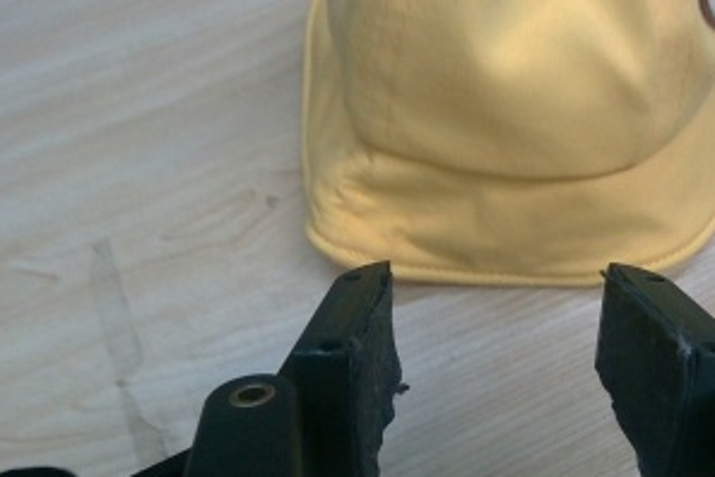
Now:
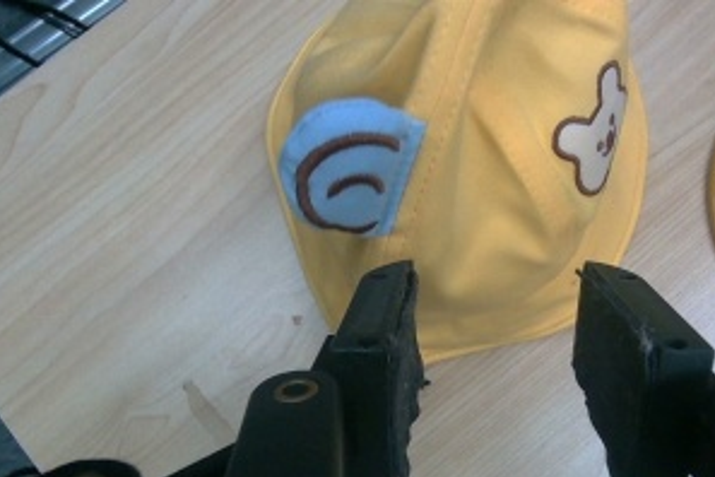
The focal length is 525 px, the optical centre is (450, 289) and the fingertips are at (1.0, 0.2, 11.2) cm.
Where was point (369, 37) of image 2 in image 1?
out of view
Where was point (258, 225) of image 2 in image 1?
[269, 97]
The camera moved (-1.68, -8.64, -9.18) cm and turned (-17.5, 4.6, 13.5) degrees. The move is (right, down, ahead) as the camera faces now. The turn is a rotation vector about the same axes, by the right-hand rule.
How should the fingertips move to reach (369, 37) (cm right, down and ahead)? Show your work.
Same point in image 1: out of view, so can't triangulate
Estimated depth ≈ 18.2 cm
Right of the camera = (x − centre x) × depth / focal length = (369 − 450) × 18.2 / 525 = -2.8 cm
Down from the camera = (y − centre y) × depth / focal length = (37 − 289) × 18.2 / 525 = -8.7 cm
Offset = (right, down, depth) − fingertips = (-2.8, -8.7, 18.2) − (1.0, 0.2, 11.2) = (-3.8, -8.9, 7.0) cm
Between the fingers? no
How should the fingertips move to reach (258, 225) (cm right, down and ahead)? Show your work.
Same point in image 1: (269, 97)
Lens distortion: small
With the camera's turn undone = (269, 97) rotated by (17.5, -4.6, -13.5) degrees = (114, -58)
Shift in y = -58 − 225 = -283 px
Pixels from centre = -58 − 289 = -347 px
Depth = (focal length × move down − pixels from centre × move ahead) / shift = (525 × (-8.64) − (-347) × (-9.18)) / (-283) = (-4536 − 3185.46) / (-283) = -7721.46 / (-283) = 27.3 cm
Right of the camera = (x − centre x) × depth / focal length = (258 − 450) × 27.3 / 525 = -10.0 cm
Down from the camera = (y − centre y) × depth / focal length = (225 − 289) × 27.3 / 525 = -3.3 cm
Offset = (right, down, depth) − fingertips = (-10.0, -3.3, 27.3) − (1.0, 0.2, 11.2) = (-11.0, -3.5, 16.1) cm
Between the fingers? no
